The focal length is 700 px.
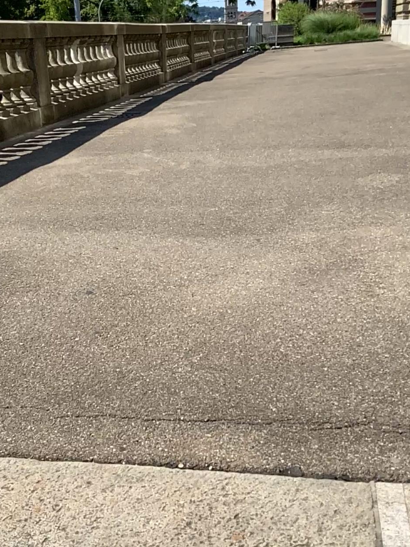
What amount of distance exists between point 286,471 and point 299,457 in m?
0.05

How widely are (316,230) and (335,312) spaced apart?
3.18 ft

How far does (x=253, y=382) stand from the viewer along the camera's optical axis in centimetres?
192

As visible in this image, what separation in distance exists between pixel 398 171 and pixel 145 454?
3199 mm

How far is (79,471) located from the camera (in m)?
1.55

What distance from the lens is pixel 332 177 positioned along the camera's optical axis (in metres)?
4.28

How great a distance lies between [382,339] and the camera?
7.02ft

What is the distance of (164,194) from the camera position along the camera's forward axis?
4114 mm

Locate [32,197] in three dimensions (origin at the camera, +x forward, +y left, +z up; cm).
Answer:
(422, 105, 46)

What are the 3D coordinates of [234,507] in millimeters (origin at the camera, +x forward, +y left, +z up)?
(1420, -57, -467)

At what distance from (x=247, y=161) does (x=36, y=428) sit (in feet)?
11.4

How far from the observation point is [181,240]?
321cm

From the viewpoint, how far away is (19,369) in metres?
2.04

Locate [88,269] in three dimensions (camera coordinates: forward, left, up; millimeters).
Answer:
(2877, 479, 15)

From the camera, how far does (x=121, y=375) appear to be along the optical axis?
199cm

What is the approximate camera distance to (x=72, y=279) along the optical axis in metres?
2.77
